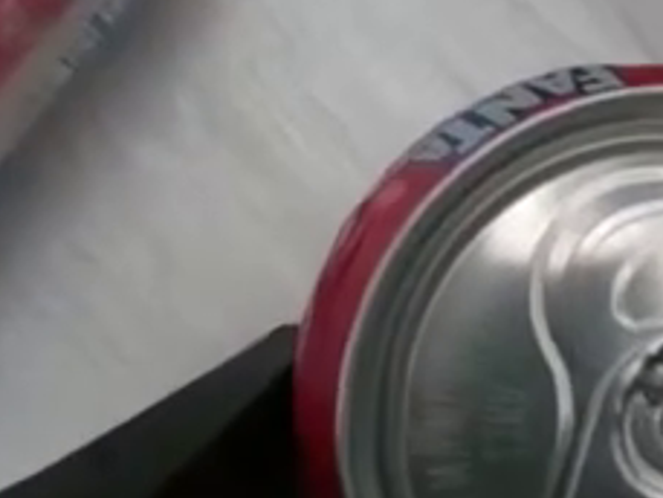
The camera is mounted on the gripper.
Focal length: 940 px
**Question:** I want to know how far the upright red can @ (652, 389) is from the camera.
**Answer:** 0.075 m.

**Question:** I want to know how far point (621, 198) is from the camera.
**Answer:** 0.077 m.

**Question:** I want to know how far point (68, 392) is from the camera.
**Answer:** 0.202 m.

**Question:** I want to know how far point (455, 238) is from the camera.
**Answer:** 0.079 m.

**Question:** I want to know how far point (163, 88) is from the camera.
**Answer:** 0.202 m.

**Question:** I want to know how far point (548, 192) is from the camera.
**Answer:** 0.078 m.

